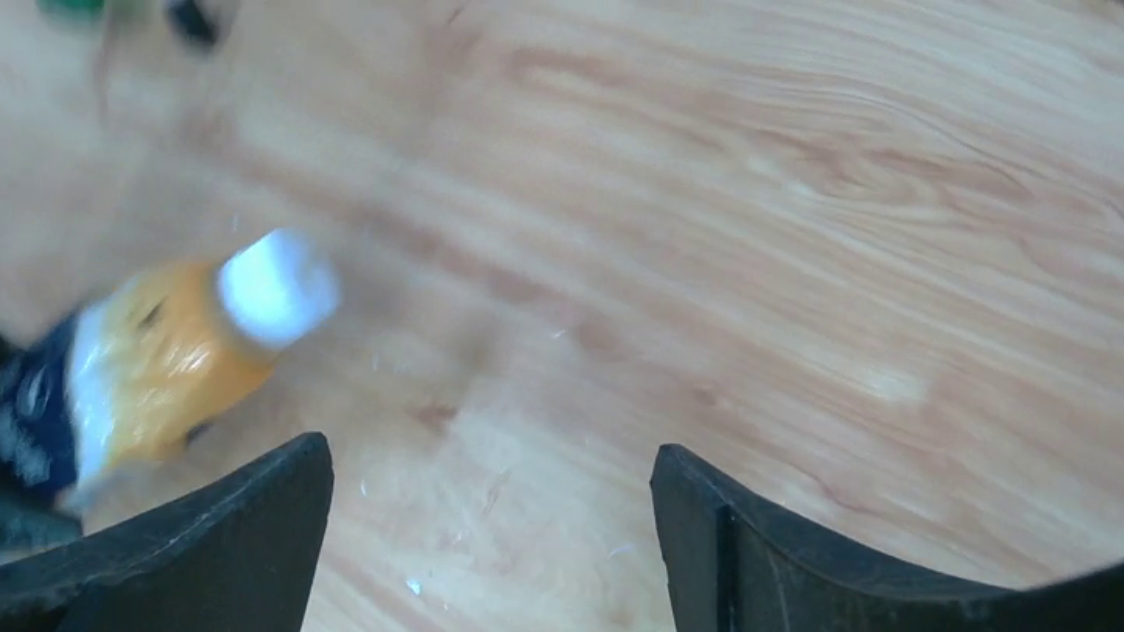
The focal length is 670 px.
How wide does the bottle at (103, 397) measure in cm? 4.5
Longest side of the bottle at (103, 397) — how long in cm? 11.3
